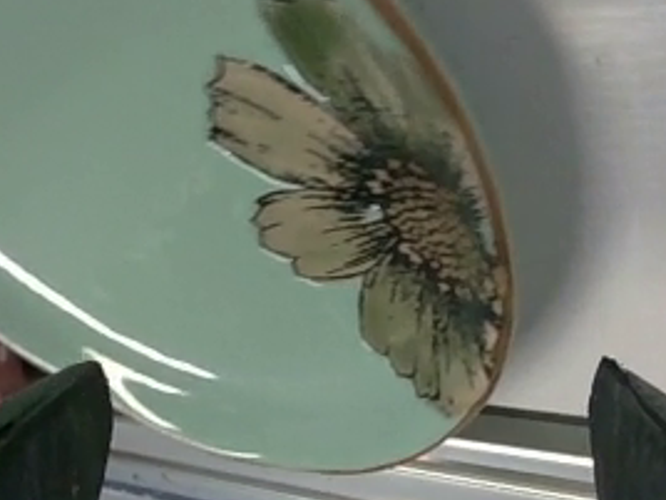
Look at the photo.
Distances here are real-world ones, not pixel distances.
<question>Please compute the straight-line distance between the spot at pixel (378, 135) and the spot at pixel (378, 90).</question>
<answer>~1.2cm.</answer>
<question>Give the 3D distance separating the spot at pixel (354, 235) and the spot at pixel (545, 103).</question>
<answer>~5.3cm.</answer>
<question>Let me know the depth of the spot at pixel (378, 135).</question>
<answer>~18.0cm.</answer>
<question>How far are the spot at pixel (162, 207) and the spot at pixel (100, 41) from each other?</question>
<answer>~4.6cm.</answer>
<question>What's the range from the camera to the spot at pixel (354, 235)?</question>
<answer>~20.5cm.</answer>
<question>Need to know if the spot at pixel (545, 103) is further from the camera than the spot at pixel (346, 491). Return a boolean.</question>
<answer>False</answer>
<question>distance camera the spot at pixel (100, 41)</question>
<answer>~21.1cm.</answer>
